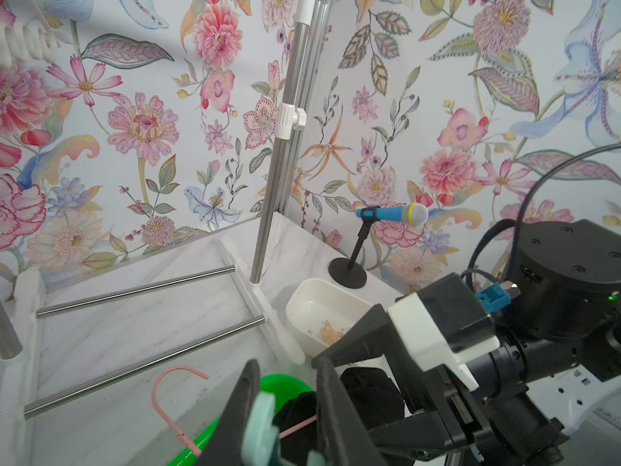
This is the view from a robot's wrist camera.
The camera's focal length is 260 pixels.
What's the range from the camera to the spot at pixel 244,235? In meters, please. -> I'd estimate 0.82 meters.
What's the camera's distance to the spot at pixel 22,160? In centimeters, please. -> 40 centimeters, roughly.
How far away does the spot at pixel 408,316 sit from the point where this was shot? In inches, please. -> That's 6 inches.
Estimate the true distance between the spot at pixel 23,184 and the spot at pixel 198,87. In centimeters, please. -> Approximately 38 centimeters.
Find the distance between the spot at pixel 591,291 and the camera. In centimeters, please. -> I'd say 17 centimeters.
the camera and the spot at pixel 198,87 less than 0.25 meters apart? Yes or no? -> no
